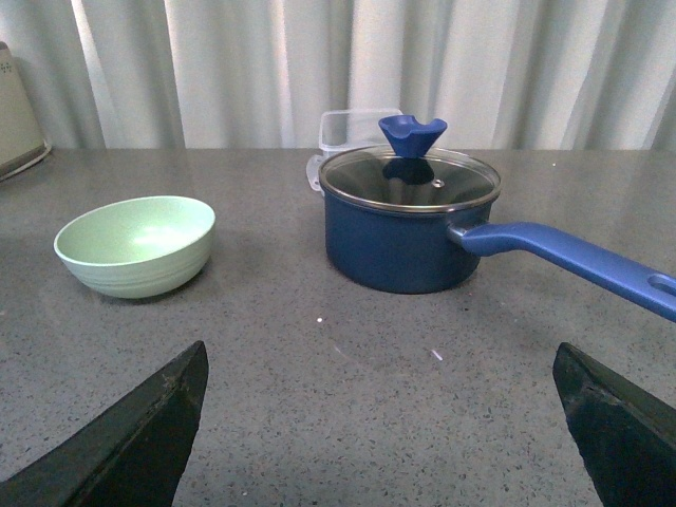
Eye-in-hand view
Only counting the approach direction, the green bowl at [142, 247] is forward of the fingertip plane by 0.30 metres.
Taken left-right from the claw, the green bowl at [142, 247] is located 0.21 metres to the left.
